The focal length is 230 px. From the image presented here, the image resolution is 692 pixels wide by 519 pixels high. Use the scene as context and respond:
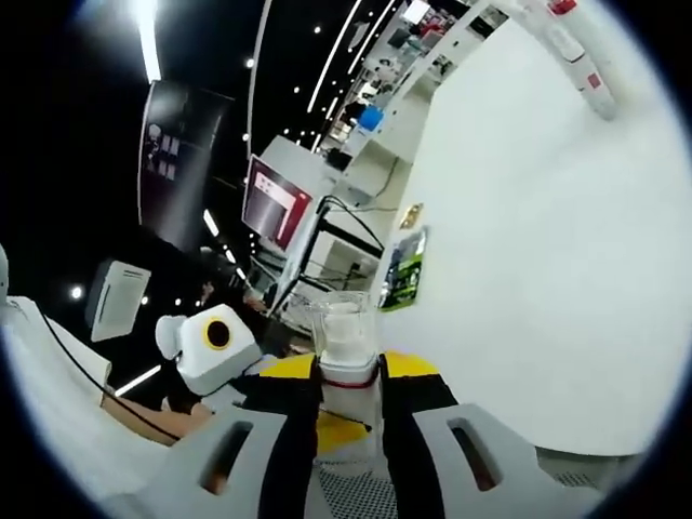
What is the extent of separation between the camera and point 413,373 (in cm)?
8.4

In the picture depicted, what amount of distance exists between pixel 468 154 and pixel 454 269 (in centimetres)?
25.7

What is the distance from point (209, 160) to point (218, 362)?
597 millimetres

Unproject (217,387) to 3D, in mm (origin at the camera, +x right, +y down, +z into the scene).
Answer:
(-110, 112, 146)

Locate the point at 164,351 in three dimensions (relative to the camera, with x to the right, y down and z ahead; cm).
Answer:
(-15.9, 8.4, 13.7)

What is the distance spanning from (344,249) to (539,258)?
2010mm

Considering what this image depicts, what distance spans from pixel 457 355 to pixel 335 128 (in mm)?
5669

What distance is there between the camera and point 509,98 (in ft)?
0.96

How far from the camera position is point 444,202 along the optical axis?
39.0 centimetres

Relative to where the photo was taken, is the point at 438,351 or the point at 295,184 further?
the point at 295,184

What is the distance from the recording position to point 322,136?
496.2cm

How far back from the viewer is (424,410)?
60mm

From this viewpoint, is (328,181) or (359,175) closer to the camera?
(359,175)

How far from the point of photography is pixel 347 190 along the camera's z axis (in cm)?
423.5

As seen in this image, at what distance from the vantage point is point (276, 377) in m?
0.08

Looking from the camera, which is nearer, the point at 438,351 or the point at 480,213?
the point at 438,351

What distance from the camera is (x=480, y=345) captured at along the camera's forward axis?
189mm

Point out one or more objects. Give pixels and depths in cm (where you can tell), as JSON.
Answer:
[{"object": "sachet", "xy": [402, 276], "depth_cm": 39.5}, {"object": "small packet", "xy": [412, 217], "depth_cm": 48.2}, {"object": "white tube", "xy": [573, 49]}]
